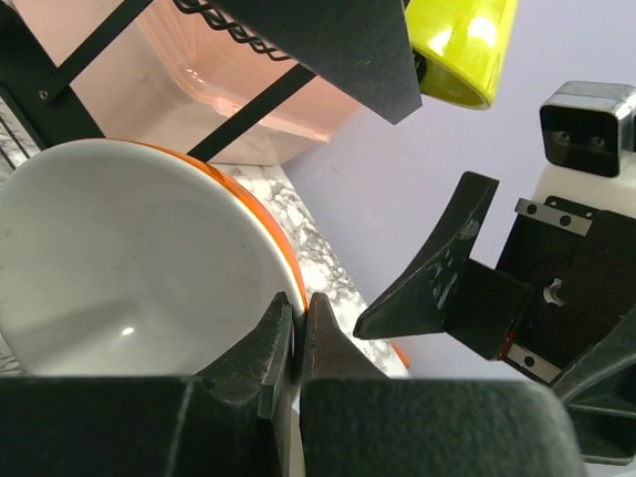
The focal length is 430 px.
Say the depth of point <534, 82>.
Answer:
~0.681 meters
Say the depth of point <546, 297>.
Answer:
~0.242 meters
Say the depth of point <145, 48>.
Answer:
~0.351 meters
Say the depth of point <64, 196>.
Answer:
~0.141 meters
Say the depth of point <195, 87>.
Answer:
~0.351 meters
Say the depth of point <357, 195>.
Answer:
~0.795 meters
